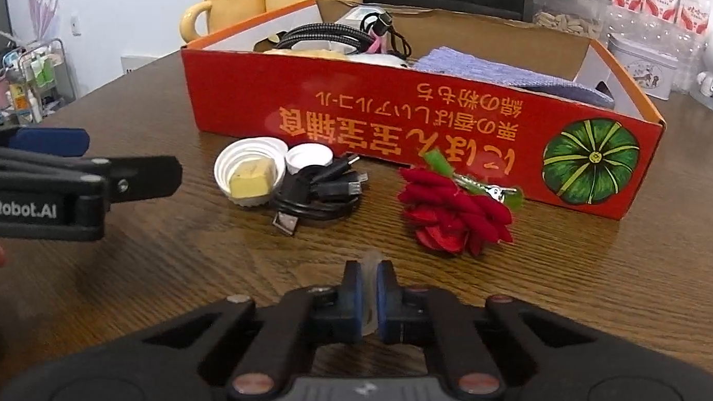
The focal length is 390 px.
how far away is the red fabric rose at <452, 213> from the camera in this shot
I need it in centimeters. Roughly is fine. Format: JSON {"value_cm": 17}
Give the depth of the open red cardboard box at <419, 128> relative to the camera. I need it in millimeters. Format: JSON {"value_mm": 223}
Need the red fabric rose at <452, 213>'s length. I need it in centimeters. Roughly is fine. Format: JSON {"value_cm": 5}
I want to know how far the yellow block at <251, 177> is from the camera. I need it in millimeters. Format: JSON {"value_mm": 194}
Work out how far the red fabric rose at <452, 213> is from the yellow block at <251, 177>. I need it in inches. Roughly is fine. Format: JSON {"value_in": 4}
